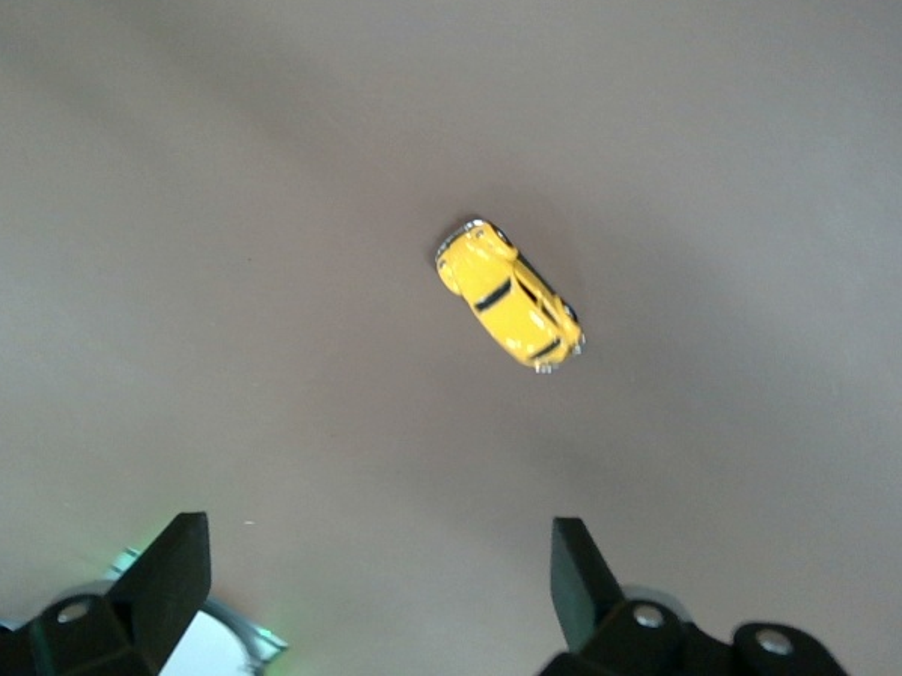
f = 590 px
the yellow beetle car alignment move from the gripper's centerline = Right by 48 millimeters, then up by 66 millimeters
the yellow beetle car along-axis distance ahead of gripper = 198 millimeters
